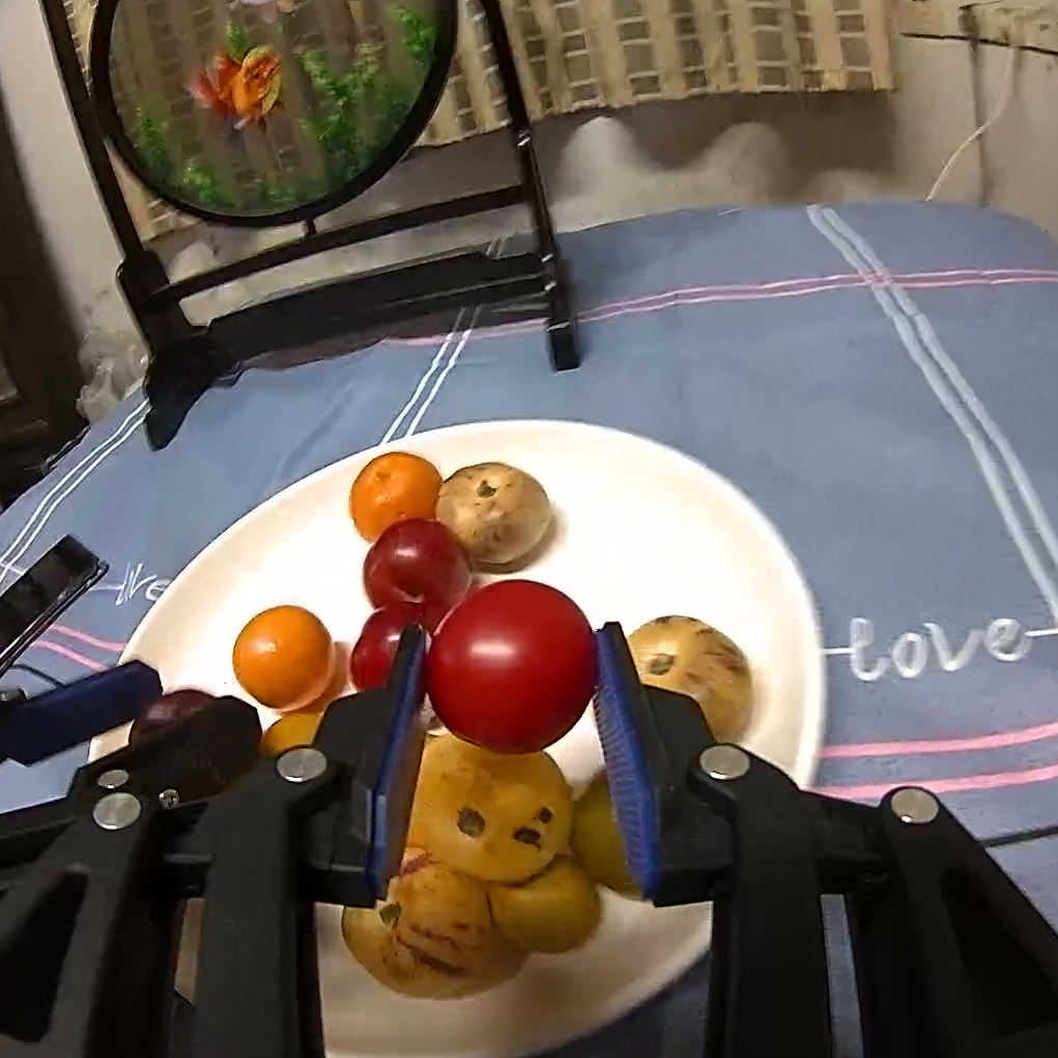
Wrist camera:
Is the red tomato more than 4 centimetres wide, edge to edge? -> nope
Give an estimate of the distance between the plate located at (733, 552) and the red tomato located at (511, 666). Give it in centimetres. Reply in plain English. -> Around 12.6 centimetres, point to point.
In this picture, how far from the camera is the red tomato? Give it in centimetres. Reply in plain English. -> I'd say 10.3 centimetres.
